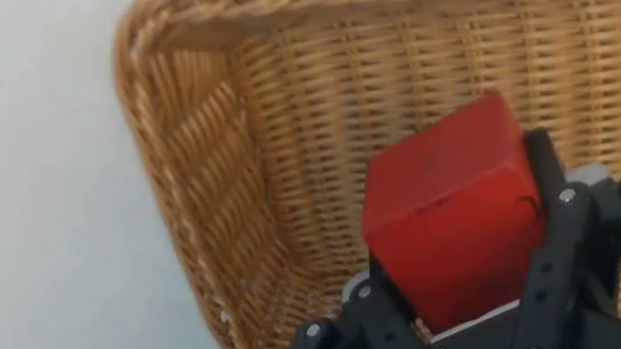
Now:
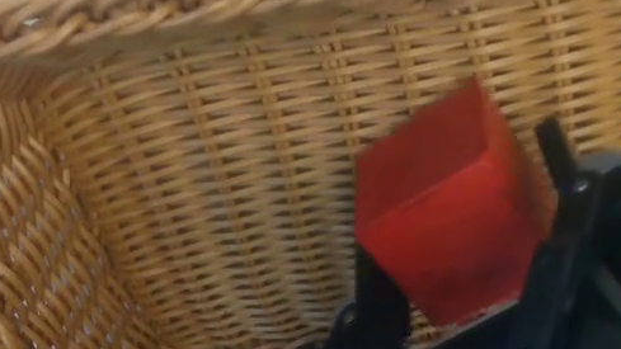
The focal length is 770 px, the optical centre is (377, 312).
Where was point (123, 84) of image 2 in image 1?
[302, 44]
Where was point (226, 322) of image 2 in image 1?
[349, 250]
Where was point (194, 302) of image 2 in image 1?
[326, 230]
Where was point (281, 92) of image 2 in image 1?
[425, 59]
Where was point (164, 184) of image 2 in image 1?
[319, 129]
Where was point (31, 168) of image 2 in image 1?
[222, 106]
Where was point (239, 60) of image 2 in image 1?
[396, 31]
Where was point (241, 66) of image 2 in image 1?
[397, 36]
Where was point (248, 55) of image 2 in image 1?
[403, 27]
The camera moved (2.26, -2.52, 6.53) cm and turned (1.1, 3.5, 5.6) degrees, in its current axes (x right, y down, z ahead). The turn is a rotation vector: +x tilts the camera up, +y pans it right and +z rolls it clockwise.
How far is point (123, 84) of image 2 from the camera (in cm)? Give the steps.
In image 1: (302, 44)
Lens distortion: small
Without the rotation = (302, 44) rotated by (-1.1, -3.5, -5.6) degrees = (230, 69)
Parallax in x = 230 - 123 = 107 px
Pixels from centre = 230 - 377 = -147 px
Depth = (focal length × move right - pixels from centre × move ahead) / parallax = (770 × 2.26 - (-147) × 6.53) / 107 = (1740.2 - (-959.91)) / 107 = 2700.11 / 107 = 25.2 cm
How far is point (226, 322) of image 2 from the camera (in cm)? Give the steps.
In image 1: (349, 250)
Lens distortion: small
Without the rotation = (349, 250) rotated by (-1.1, -3.5, -5.6) degrees = (297, 270)
Parallax in x = 297 - 226 = 71 px
Pixels from centre = 297 - 377 = -80 px
Depth = (focal length × move right - pixels from centre × move ahead) / parallax = (770 × 2.26 - (-80) × 6.53) / 71 = (1740.2 - (-522.4)) / 71 = 2262.6 / 71 = 31.9 cm
